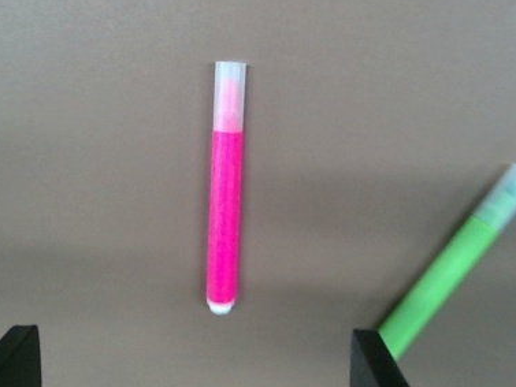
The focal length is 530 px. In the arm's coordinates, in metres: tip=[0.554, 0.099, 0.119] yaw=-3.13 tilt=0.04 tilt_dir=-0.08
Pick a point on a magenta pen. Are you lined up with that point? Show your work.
Magenta pen: pixel (226, 190)
Going straight down, the gripper lands at: (221, 239)
Error right in the image ≈ 0.002 m
Error up in the image ≈ 0.026 m
Image right, in the arm's axes = (cos(yaw), sin(yaw)) = (cos(-3.13), sin(-3.13)) = (-1.000, -0.012)
Image up, in the arm's axes = (-sin(yaw), cos(yaw)) = (0.012, -1.000)
Move = error right × image right + error up × image up = 0.002 × (-1.000, -0.012) + 0.026 × (0.012, -1.000) = (-0.002, -0.026) m
New position = tip + move = (0.554, 0.099) + (-0.002, -0.026) = (0.552, 0.073) m
Length of the move = √((-0.002)² + (-0.026)²) = 0.026 m
Lined up (within 0.02 m)? 0.026 ≥ 0.02, so no
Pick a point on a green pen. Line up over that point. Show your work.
Green pen: pixel (459, 263)
Going straight down, the gripper lands at: (221, 239)
Error right in the image ≈ 0.124 m
Error up in the image ≈ -0.013 m
Image right, in the arm's axes = (cos(yaw), sin(yaw)) = (cos(-3.13), sin(-3.13)) = (-1.000, -0.012)
Image up, in the arm's axes = (-sin(yaw), cos(yaw)) = (0.012, -1.000)
Move = error right × image right + error up × image up = 0.124 × (-1.000, -0.012) + (-0.013) × (0.012, -1.000) = (-0.124, 0.012) m
New position = tip + move = (0.554, 0.099) + (-0.124, 0.012) = (0.430, 0.111) m
Length of the move = √((-0.124)² + 0.012²) = 0.125 m
Lined up before the move (within 0.02 m)? 0.125 ≥ 0.02, so no
